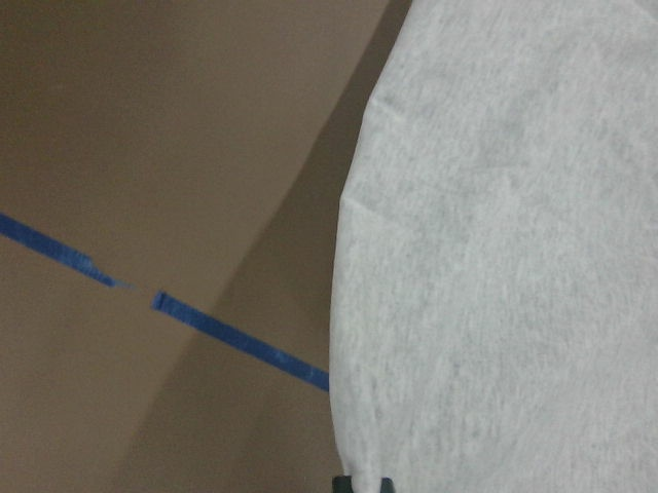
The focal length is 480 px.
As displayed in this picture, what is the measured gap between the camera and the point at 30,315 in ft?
0.810

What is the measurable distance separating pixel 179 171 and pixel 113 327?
3.53 inches

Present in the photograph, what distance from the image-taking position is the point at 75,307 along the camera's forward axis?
24.9 centimetres

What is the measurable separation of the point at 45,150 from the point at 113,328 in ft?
0.326

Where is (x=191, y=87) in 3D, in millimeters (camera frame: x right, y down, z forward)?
(-74, -87, 258)

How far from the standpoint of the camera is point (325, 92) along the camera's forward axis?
0.269 m

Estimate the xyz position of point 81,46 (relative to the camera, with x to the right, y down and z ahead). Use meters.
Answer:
(-0.129, -0.106, 0.248)

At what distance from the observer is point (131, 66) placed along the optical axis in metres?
0.251

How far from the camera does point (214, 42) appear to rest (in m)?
0.260

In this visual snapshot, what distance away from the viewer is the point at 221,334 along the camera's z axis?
0.855 feet

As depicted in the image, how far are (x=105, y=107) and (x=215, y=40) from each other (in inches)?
2.70

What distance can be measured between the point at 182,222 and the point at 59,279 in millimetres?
69

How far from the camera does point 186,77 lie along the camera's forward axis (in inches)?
10.09

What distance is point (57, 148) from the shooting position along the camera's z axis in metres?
0.249

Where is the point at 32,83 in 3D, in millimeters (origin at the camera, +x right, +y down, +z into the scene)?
(-154, -86, 246)

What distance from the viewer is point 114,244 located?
0.256 meters

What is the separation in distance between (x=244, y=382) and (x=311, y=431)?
47 mm

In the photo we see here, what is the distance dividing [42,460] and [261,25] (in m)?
0.262
